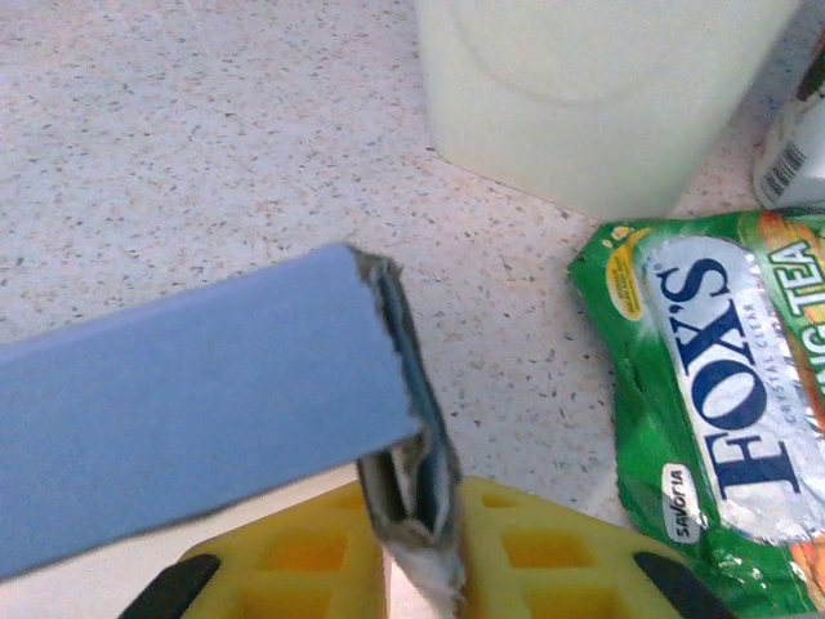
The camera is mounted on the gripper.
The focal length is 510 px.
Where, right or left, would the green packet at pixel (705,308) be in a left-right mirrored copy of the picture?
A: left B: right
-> A
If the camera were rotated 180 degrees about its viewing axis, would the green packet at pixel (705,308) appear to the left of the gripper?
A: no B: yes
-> B
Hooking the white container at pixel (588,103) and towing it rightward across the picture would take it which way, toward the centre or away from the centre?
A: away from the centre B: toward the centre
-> A
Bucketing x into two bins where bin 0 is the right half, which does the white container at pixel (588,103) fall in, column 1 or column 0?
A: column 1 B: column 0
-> B
